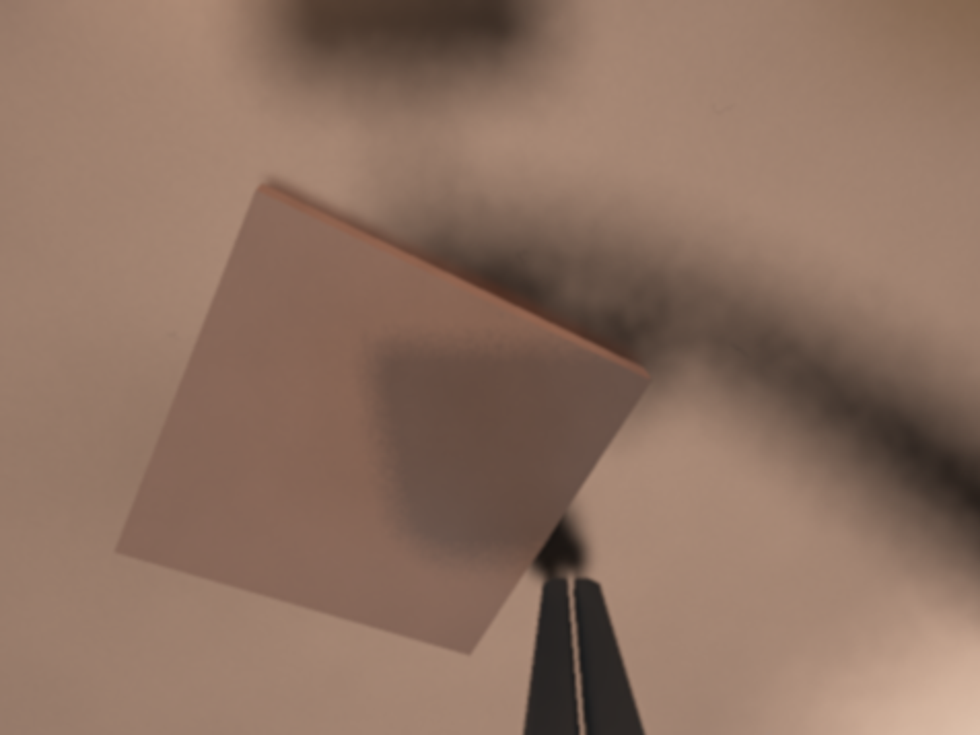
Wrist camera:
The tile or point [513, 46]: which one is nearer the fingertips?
the tile
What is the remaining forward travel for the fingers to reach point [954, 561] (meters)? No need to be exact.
0.01 metres
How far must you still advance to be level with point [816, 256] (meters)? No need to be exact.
0.01 metres
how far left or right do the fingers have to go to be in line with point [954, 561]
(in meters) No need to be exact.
right 0.07 metres
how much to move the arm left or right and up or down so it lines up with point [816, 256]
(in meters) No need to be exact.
right 0.03 metres / up 0.05 metres
